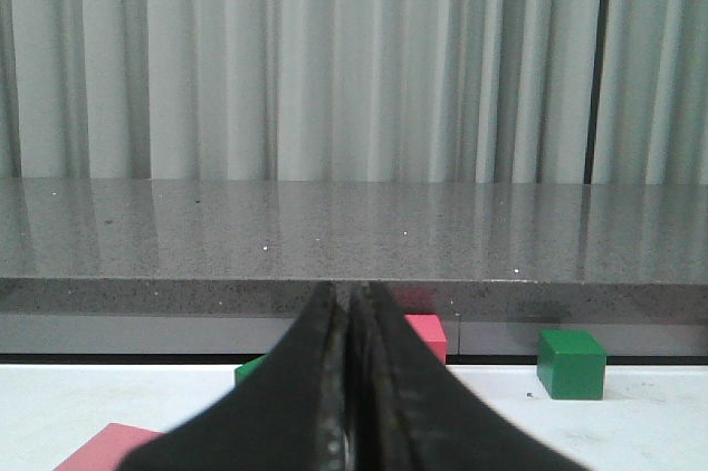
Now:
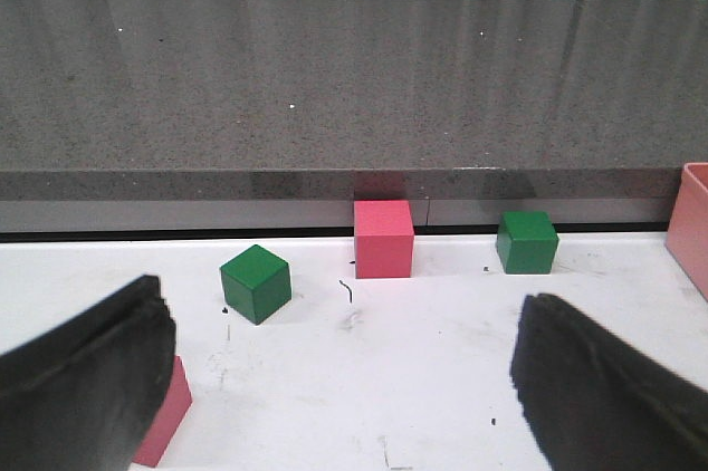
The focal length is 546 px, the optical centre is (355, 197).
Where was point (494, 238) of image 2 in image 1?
[533, 368]
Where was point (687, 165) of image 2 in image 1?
out of view
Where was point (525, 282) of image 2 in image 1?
[576, 408]
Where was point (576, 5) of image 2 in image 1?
[585, 186]
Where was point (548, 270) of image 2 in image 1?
[600, 395]
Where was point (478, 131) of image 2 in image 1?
[504, 257]
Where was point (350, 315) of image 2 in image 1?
hidden
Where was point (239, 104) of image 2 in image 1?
[266, 238]
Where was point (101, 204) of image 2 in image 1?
[116, 319]
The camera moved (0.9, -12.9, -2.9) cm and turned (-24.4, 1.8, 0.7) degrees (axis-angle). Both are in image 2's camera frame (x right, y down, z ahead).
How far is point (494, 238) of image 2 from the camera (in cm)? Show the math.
Same point in image 1: (533, 368)
Lens distortion: small
With the camera's turn undone = (533, 368) rotated by (24.4, -1.8, -0.7) degrees = (508, 127)
Disparity in y = 127 - 238 = -111 px
Pixels from centre = 127 - 197 = -70 px
Depth = (focal length * move down - pixels from centre * move ahead) / disparity = (546 * (-12.9) - (-70) * (-2.9)) / (-111) = (-7043.4 - 203) / (-111) = -7246.4 / (-111) = 65.3 cm
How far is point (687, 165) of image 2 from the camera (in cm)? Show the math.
Same point in image 1: out of view, so can't triangulate
Depth: about 57.8 cm
